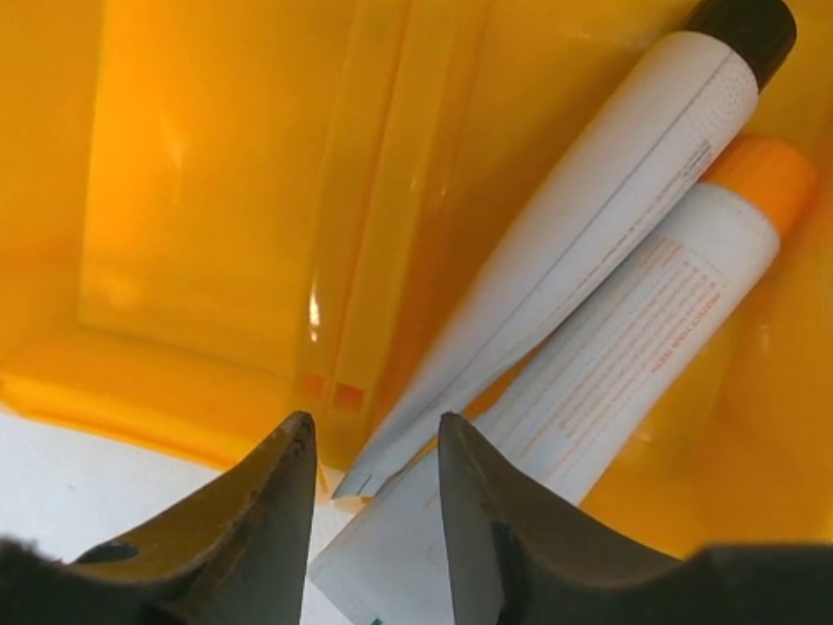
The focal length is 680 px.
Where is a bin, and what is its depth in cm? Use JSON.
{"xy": [194, 179], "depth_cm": 22.1}
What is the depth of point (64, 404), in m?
0.205
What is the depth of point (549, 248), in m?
0.157
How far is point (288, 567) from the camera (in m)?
0.103
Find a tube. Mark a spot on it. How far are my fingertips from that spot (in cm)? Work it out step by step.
Where the fingertips would meet: at (377, 429), depth ~ 14.9 cm
Tube: at (686, 97), depth ~ 16.0 cm
Ahead = object depth - fingertip depth = 16.0 - 14.9 = 1.1 cm
Right of the fingertips ~ 7.4 cm
Down from the fingertips ~ -7.8 cm
Straight-line distance = sqrt(ahead**2 + right**2 + down**2) = sqrt(1.1**2 + 7.4**2 + (-7.8)**2) = 10.8 cm
